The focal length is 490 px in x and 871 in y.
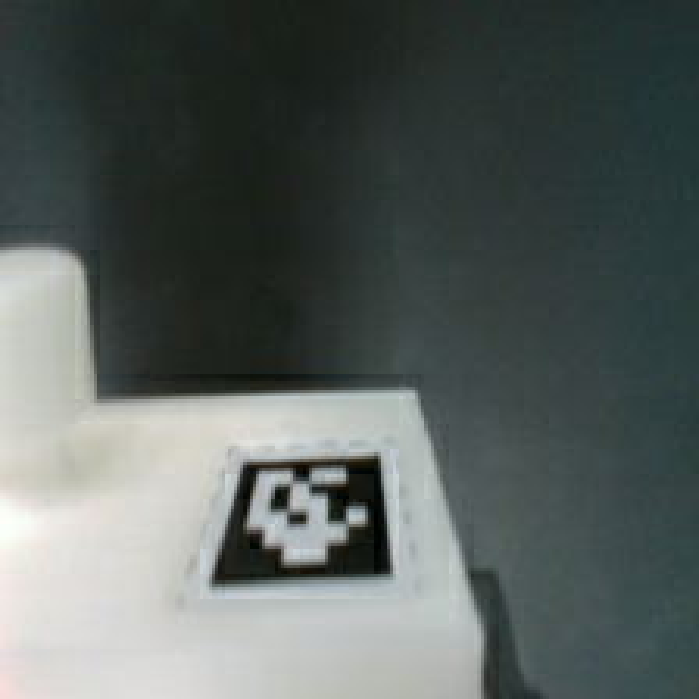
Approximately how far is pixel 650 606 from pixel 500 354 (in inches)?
3.14

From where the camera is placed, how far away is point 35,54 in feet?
0.399

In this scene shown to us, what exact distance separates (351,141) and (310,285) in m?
0.025

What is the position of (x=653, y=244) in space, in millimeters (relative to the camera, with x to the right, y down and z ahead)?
(88, -16, 145)

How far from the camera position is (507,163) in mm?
137

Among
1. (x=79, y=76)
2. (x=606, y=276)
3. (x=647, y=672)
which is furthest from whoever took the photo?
(x=647, y=672)

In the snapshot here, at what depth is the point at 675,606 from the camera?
171 mm

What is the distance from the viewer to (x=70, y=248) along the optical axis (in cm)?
13.1

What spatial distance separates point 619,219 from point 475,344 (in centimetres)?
4.5

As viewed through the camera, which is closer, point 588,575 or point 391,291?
point 391,291

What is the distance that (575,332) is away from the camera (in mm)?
148

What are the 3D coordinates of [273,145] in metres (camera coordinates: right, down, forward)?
(-0.022, -0.030, 0.131)

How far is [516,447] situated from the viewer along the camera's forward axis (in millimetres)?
154

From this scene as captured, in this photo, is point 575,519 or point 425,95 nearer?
point 425,95

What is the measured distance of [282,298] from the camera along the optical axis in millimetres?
139

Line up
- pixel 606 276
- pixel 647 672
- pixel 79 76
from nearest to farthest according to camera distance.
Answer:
pixel 79 76 < pixel 606 276 < pixel 647 672

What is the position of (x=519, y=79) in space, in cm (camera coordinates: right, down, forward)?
(4.4, -4.0, 13.3)

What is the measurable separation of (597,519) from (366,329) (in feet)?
0.281

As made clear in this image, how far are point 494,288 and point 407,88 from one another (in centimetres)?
4.2

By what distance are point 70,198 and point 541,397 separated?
5.39 inches

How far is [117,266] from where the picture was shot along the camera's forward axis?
133mm

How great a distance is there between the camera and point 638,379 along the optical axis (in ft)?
0.503

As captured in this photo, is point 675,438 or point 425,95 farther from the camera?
point 675,438
